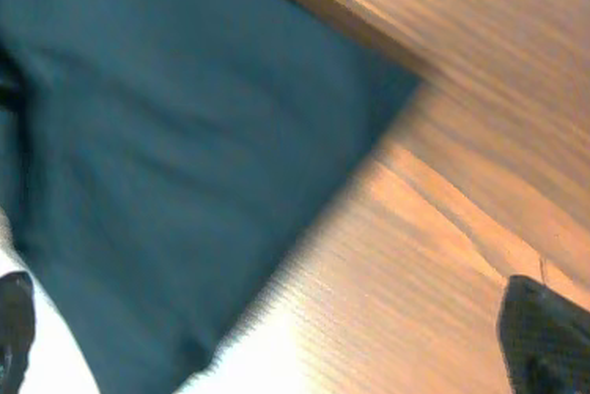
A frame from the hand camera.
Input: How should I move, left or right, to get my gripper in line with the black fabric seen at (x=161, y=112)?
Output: Left
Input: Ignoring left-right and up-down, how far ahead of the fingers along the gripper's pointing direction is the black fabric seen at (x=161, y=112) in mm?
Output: 153 millimeters
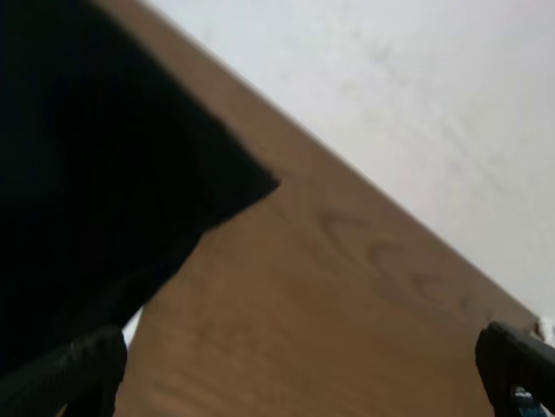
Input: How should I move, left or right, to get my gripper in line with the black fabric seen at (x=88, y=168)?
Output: Left
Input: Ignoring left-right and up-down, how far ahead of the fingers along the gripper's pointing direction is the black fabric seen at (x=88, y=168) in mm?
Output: 149 millimeters
